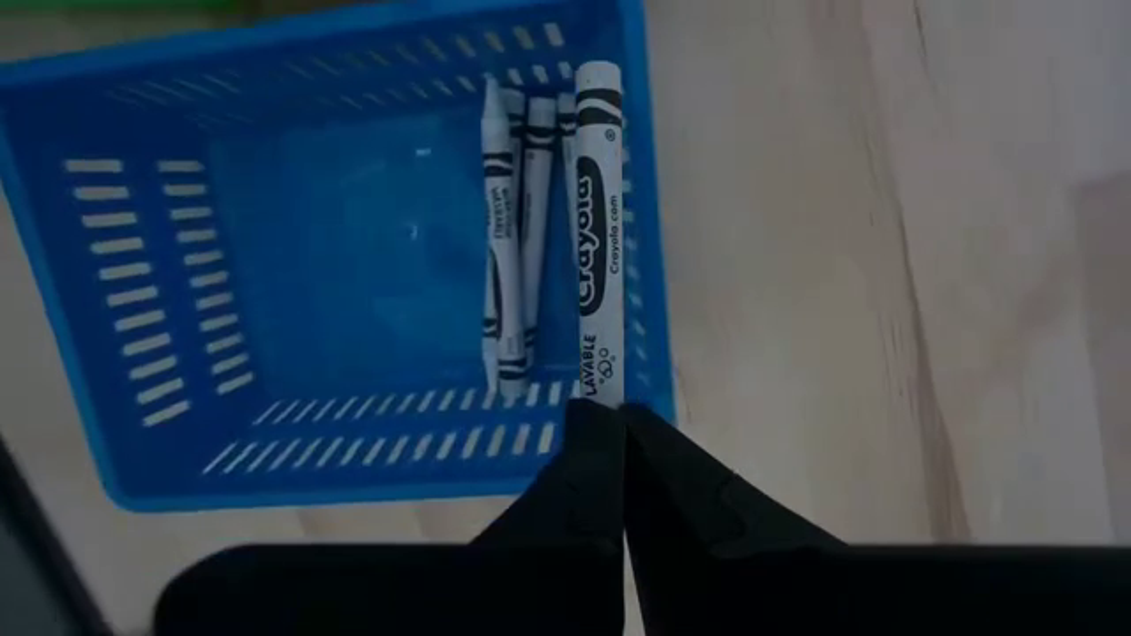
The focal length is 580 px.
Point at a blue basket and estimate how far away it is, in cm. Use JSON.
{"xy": [179, 265], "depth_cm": 17.1}
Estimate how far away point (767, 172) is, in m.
0.171
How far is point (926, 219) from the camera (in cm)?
16.9
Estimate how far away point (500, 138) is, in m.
0.156
